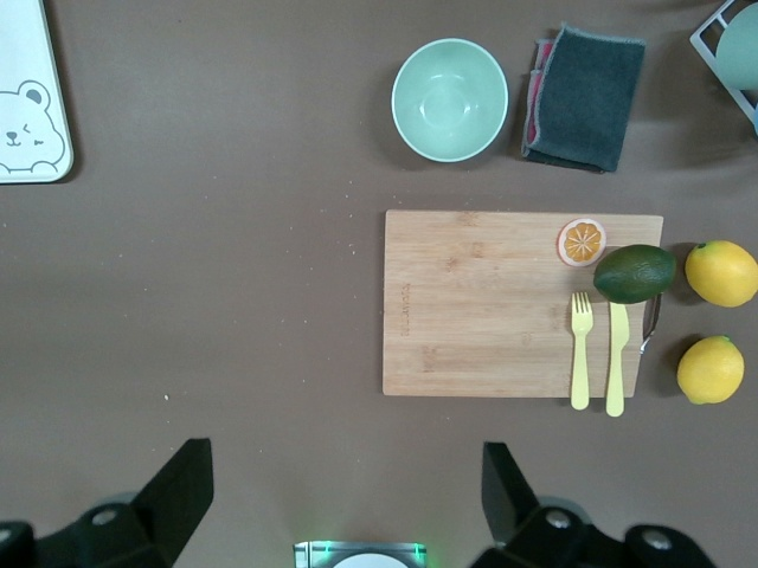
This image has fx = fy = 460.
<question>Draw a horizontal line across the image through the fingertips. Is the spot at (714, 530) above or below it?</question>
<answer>Below</answer>
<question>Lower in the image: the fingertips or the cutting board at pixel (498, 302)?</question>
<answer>The fingertips</answer>
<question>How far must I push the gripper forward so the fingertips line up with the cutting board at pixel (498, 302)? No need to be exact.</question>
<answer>Approximately 0.40 meters</answer>
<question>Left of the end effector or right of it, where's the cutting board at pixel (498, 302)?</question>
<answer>Right</answer>
